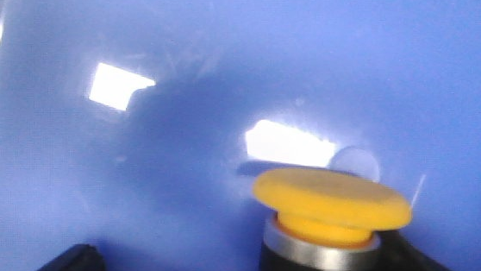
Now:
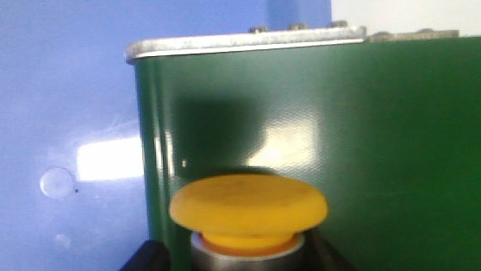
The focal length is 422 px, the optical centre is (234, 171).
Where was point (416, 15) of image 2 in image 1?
out of view
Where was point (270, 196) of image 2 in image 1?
moved
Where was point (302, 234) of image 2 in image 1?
on the gripper
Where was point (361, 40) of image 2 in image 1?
out of view
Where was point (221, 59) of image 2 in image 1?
out of view
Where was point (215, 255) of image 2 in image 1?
moved
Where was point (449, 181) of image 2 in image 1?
out of view
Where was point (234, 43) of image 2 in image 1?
out of view
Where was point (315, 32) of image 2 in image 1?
out of view
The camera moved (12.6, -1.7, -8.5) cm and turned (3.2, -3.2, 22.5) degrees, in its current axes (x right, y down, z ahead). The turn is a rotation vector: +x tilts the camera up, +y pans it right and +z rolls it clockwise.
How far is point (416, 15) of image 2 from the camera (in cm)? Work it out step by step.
In image 1: out of view, so can't triangulate
Depth by eye ≈ 21.6 cm
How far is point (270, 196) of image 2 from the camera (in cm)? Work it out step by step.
In image 1: it moved, so can't triangulate
Depth by eye ≈ 11.5 cm
